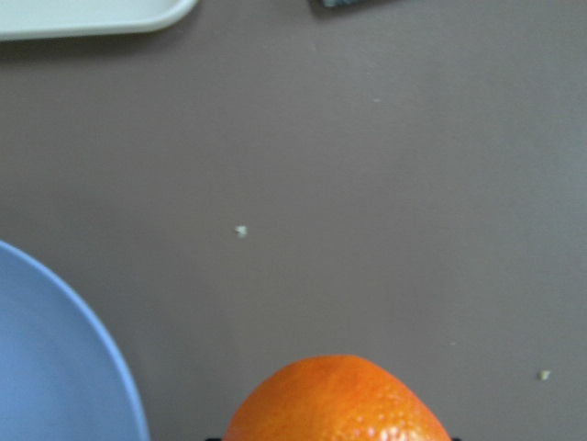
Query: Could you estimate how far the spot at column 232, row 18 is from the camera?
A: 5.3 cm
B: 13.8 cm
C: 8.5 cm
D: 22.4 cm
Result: D
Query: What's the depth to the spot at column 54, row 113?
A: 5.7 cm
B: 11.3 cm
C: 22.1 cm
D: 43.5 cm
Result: C
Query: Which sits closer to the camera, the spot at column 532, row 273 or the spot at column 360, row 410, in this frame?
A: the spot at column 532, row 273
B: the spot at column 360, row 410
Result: B
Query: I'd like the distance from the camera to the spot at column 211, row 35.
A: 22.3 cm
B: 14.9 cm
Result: A
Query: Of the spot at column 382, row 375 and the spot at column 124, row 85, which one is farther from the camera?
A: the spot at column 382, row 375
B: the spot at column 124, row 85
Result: B
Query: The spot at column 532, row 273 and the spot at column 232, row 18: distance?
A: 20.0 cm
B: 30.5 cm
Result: A
